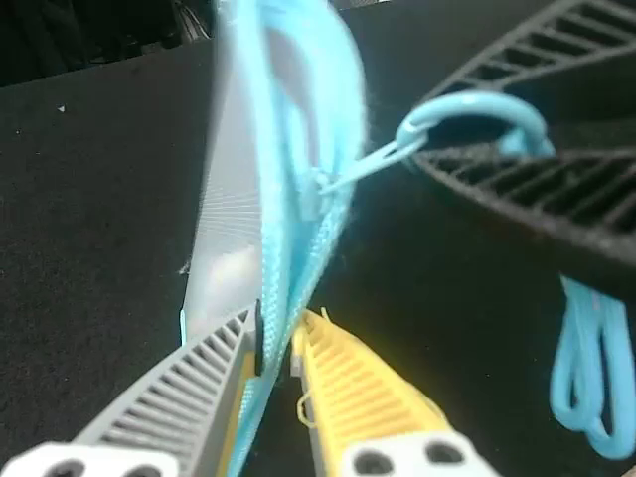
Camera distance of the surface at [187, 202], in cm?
about 37.1 centimeters
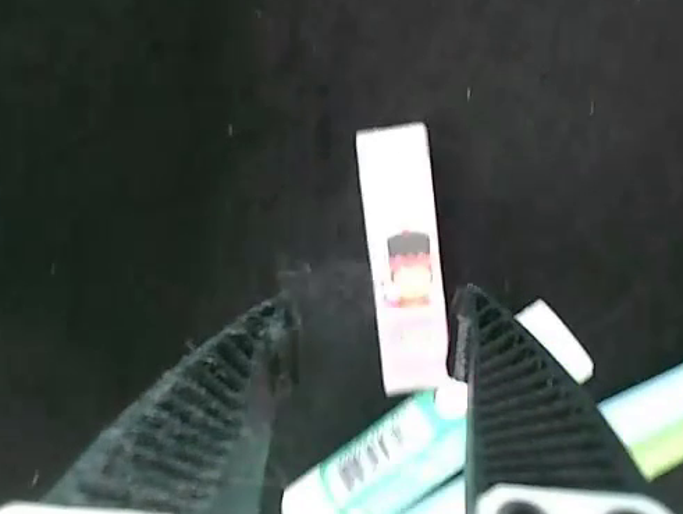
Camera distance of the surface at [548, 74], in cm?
about 15.5 centimeters
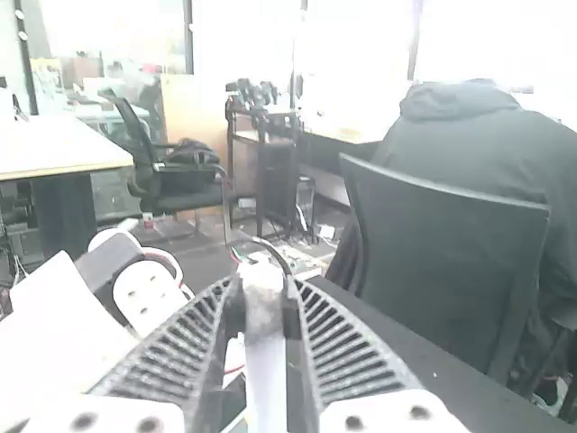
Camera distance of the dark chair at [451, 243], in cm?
about 80.2 centimeters
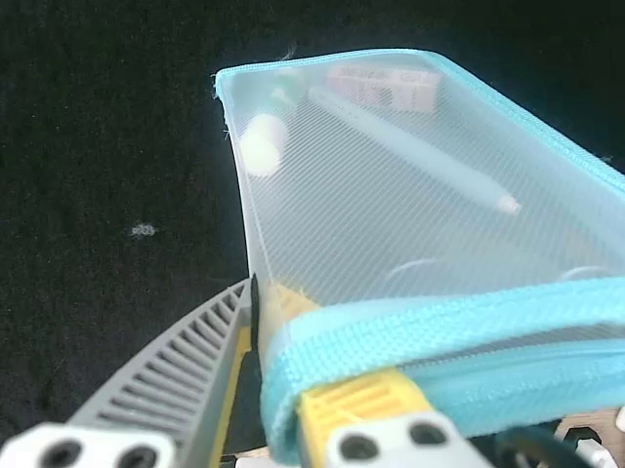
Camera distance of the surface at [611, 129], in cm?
about 27.9 centimeters
